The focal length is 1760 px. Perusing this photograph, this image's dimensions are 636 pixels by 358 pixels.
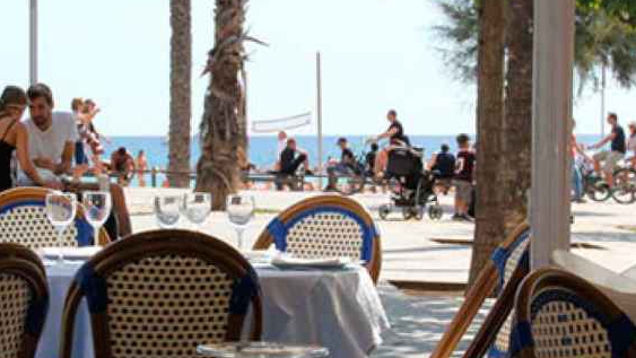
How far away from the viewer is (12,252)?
4.54m

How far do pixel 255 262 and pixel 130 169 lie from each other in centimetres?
3093

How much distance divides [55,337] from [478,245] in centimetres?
734

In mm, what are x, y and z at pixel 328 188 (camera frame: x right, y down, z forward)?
(200, 178, 34629)

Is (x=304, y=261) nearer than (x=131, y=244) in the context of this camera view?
No

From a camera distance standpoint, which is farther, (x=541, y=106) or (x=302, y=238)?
(x=302, y=238)

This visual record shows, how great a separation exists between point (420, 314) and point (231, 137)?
13750 millimetres

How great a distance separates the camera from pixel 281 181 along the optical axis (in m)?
36.1

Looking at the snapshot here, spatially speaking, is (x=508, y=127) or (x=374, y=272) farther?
(x=508, y=127)

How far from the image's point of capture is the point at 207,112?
26.4m

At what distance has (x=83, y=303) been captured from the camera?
5627mm

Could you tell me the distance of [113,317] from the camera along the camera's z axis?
17.6 feet

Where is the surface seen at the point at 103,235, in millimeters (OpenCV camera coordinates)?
(-951, 250, 7832)

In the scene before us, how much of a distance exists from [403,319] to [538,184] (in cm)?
700

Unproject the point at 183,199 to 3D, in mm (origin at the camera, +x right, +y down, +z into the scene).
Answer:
(-534, 81, 7018)

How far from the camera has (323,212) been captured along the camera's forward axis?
799 cm

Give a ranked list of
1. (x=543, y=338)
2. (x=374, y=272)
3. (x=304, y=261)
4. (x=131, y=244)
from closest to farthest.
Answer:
(x=543, y=338)
(x=131, y=244)
(x=304, y=261)
(x=374, y=272)

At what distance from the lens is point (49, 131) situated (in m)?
12.0

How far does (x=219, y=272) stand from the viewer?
17.7ft

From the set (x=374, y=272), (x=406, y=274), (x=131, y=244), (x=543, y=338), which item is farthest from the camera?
(x=406, y=274)

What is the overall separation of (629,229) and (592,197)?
10591 mm

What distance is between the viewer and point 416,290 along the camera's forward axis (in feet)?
47.3

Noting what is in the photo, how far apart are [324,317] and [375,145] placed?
27306 millimetres
